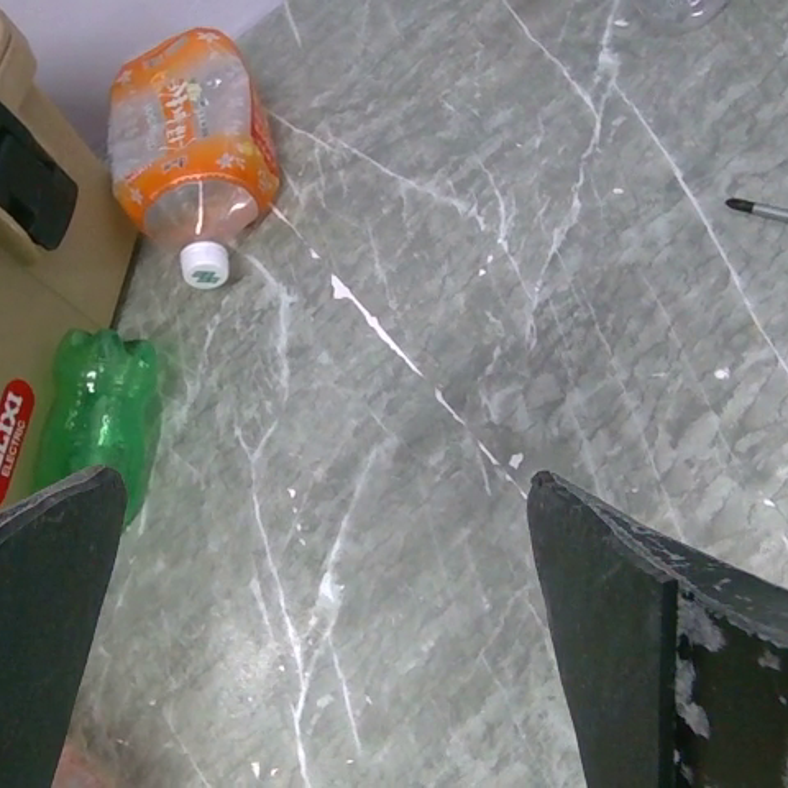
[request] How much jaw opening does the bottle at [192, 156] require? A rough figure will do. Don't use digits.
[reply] One hundred twelve millimetres.
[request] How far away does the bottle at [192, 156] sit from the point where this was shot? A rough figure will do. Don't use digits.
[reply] Four hundred fifty-seven millimetres.
